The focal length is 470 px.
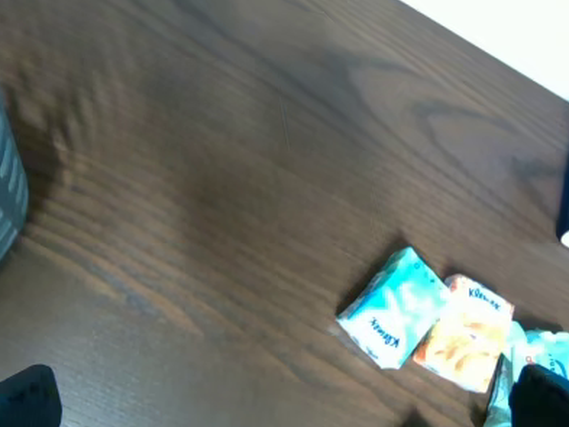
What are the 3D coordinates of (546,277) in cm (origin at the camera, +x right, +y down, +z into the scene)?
(23.1, 5.6, 41.2)

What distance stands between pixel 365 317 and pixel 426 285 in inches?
2.04

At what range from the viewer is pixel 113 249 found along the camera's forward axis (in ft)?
1.053

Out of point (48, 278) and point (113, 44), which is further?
point (113, 44)

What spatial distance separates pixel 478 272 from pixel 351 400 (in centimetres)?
15.4

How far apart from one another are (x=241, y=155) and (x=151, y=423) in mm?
199

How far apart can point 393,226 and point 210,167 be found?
15.4 cm

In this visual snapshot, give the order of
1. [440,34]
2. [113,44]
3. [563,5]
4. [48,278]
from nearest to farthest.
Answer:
1. [48,278]
2. [113,44]
3. [563,5]
4. [440,34]

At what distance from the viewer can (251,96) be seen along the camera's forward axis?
380 millimetres

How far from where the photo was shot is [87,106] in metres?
0.343

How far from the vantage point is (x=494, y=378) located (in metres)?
0.370

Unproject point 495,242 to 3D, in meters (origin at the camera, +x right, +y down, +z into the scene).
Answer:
(0.183, 0.025, 0.407)

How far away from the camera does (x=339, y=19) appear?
1.387 feet

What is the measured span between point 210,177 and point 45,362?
0.166 meters

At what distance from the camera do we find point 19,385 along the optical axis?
0.084 m

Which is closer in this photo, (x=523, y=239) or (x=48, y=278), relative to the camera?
(x=48, y=278)

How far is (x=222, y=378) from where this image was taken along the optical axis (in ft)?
1.043

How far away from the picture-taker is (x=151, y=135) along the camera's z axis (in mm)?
350

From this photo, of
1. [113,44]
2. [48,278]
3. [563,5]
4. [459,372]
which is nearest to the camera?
[48,278]

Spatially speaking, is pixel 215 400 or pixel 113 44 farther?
pixel 113 44

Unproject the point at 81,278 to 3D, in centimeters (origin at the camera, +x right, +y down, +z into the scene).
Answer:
(-13.5, 4.4, 31.1)

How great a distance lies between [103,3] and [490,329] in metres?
0.387

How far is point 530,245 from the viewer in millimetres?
416
